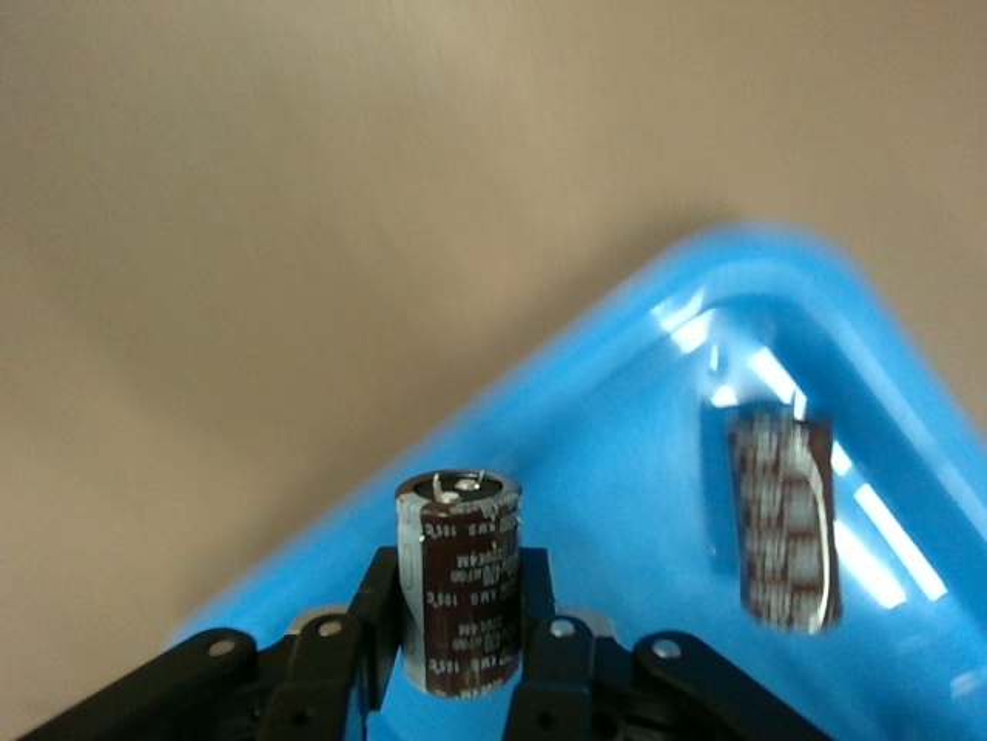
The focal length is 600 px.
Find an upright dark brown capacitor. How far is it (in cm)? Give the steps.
Position in the image: (458, 587)
Endpoints: (458, 470), (458, 698)
Apparent size = 698 - 470 = 228 px
Physical size ≈ 5.1 cm
Depth = focal length × physical size / apparent size = 600 × 5.1 / 228 = 13.4 cm
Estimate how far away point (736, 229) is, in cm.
18.6
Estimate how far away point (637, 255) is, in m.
0.190
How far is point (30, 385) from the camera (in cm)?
22.2
